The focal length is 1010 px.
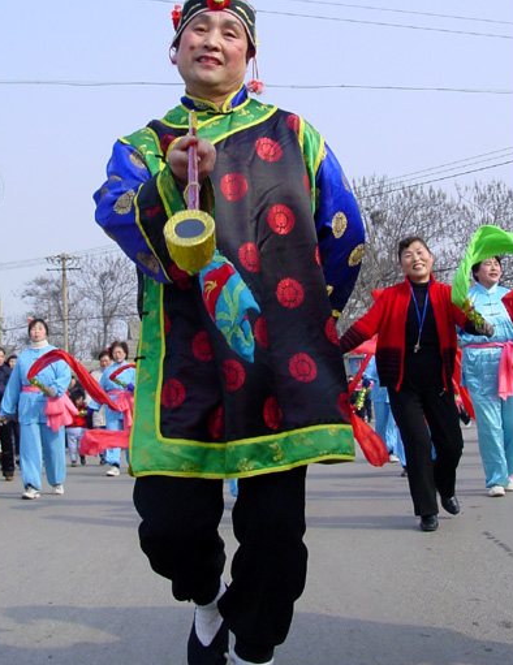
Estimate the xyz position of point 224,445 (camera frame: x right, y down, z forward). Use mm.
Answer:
(-95, 337, 3012)

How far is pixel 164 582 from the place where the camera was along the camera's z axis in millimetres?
5127

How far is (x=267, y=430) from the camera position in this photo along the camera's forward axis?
2946 millimetres

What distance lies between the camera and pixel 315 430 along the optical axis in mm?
2951

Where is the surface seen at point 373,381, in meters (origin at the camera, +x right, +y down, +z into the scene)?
(1.58, 0.67, 13.75)

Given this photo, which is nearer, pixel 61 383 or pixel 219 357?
pixel 219 357

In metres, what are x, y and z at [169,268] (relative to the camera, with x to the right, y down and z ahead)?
(-0.25, -0.19, 2.96)

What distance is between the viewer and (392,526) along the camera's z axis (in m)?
7.09

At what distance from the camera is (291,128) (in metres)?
3.25

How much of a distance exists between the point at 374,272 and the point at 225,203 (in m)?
33.7

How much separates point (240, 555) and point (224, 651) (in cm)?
43

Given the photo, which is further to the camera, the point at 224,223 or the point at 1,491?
the point at 1,491

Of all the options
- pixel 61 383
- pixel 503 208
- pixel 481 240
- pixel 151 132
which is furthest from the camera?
pixel 503 208

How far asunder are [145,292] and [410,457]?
388 cm

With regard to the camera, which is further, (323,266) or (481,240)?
(481,240)

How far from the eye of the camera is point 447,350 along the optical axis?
22.5 feet

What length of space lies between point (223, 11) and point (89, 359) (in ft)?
185

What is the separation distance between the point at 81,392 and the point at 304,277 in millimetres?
17721

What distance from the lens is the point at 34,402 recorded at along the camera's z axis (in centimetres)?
1118

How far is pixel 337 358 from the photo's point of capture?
3075 mm

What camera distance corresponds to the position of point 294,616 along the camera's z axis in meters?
4.31

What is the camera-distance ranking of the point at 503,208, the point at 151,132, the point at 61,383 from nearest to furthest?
the point at 151,132 → the point at 61,383 → the point at 503,208

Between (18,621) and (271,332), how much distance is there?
86.2 inches
